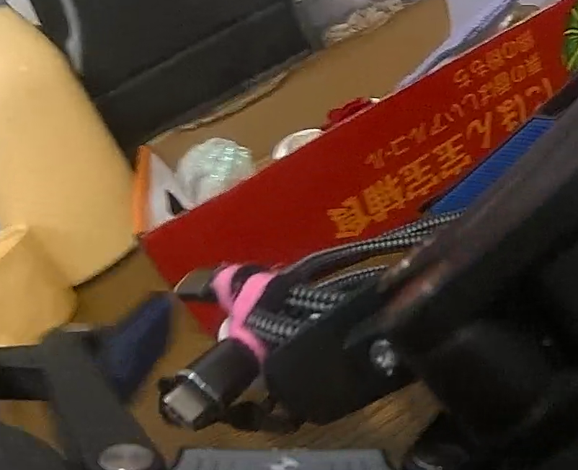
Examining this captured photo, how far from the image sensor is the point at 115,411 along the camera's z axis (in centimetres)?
7.4

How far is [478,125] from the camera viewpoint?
27.6 centimetres

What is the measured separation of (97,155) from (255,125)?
144 millimetres

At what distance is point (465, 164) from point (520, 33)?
0.263ft

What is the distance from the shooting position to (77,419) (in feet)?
0.23

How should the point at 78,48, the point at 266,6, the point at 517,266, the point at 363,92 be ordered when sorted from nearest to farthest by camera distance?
the point at 517,266 → the point at 78,48 → the point at 363,92 → the point at 266,6

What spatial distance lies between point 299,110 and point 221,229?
0.817 ft

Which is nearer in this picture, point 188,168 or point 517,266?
point 517,266

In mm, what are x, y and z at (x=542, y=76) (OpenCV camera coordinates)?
(147, -88, 276)

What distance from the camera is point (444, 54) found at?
30.3 centimetres

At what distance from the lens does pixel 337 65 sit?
473 mm

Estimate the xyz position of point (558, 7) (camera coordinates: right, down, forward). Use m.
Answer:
(0.158, -0.127, 0.263)

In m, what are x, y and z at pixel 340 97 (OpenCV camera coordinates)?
(0.048, -0.126, 0.484)

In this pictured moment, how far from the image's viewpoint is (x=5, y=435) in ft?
0.20

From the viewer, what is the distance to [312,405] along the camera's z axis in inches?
3.84

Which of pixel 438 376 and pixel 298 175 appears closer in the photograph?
pixel 438 376

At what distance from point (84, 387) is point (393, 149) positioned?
0.22m

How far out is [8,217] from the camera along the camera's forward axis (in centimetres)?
42.5

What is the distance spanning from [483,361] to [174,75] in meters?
0.55

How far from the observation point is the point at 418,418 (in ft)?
0.59

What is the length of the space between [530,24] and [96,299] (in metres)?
0.37

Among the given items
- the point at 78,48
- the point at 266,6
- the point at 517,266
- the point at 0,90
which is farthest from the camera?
the point at 266,6

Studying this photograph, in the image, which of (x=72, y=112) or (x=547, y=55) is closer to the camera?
(x=547, y=55)
